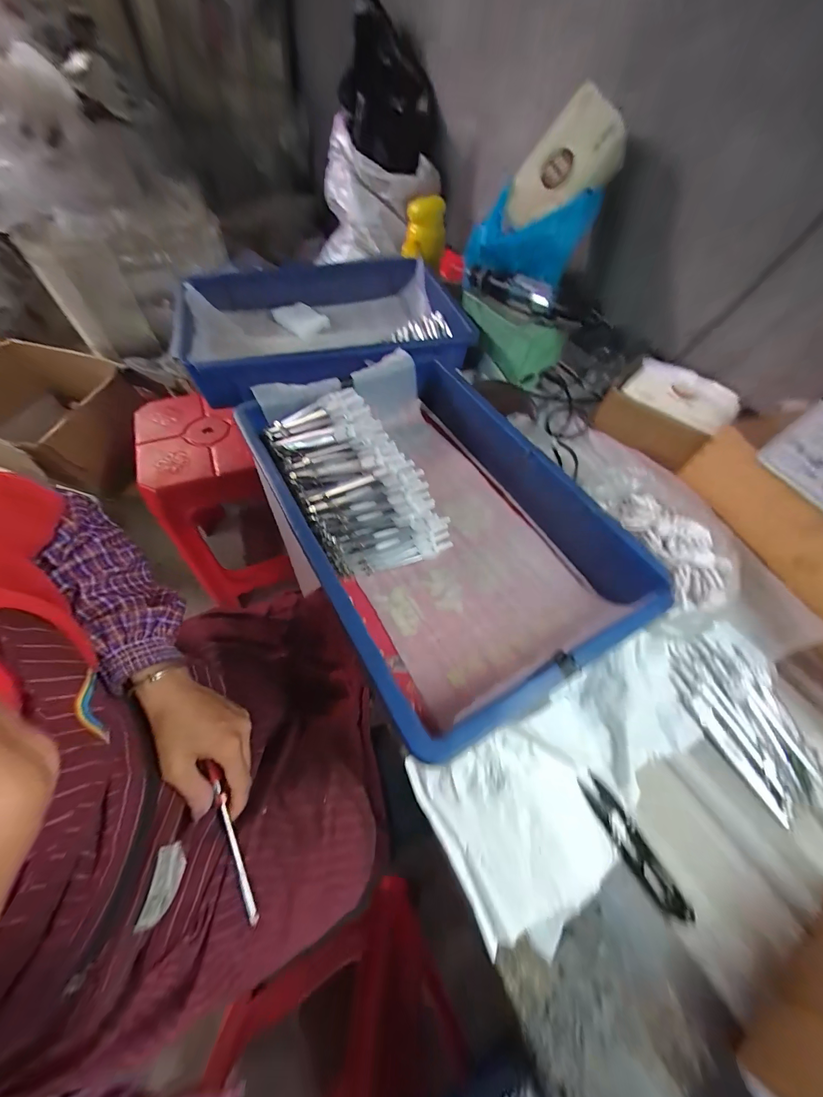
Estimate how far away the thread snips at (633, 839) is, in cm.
27.0
